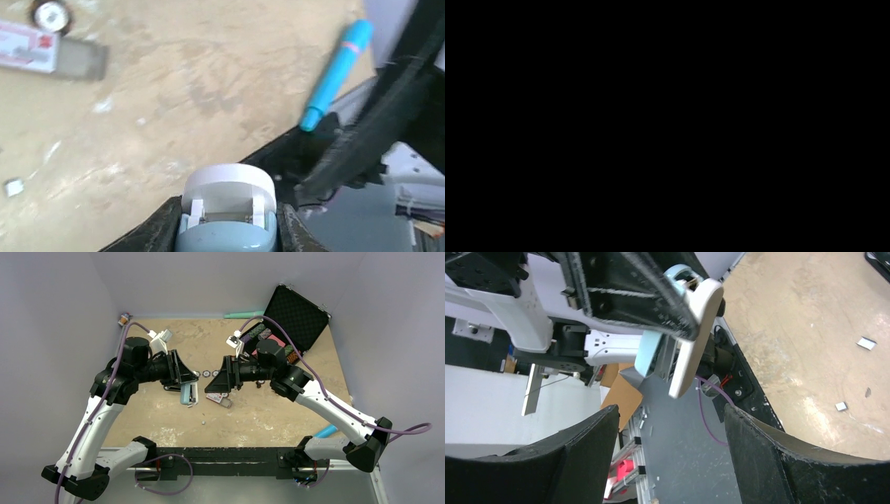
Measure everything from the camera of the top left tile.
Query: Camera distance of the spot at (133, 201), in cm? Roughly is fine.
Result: About 48cm.
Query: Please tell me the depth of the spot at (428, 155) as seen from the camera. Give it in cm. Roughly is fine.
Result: It's roughly 22cm from the lens.
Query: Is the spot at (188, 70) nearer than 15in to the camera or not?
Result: no
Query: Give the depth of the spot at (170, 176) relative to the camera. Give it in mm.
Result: Depth: 513mm.
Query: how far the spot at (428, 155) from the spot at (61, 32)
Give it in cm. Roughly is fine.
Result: 35cm or so.
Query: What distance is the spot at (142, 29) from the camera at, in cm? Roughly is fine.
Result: Roughly 48cm.
